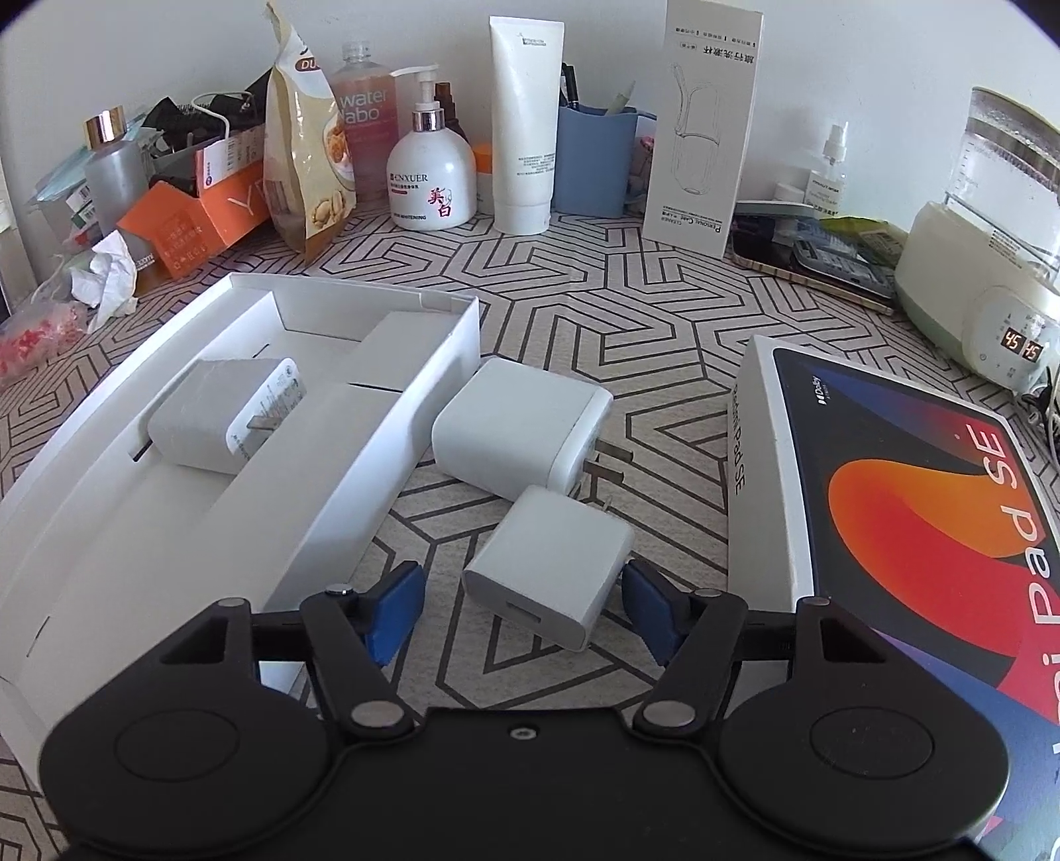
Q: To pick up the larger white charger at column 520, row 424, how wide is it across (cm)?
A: About 5.8 cm.
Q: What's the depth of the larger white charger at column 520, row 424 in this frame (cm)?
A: 18.3 cm or so.
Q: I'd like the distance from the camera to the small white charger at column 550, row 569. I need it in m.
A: Looks like 0.142 m.
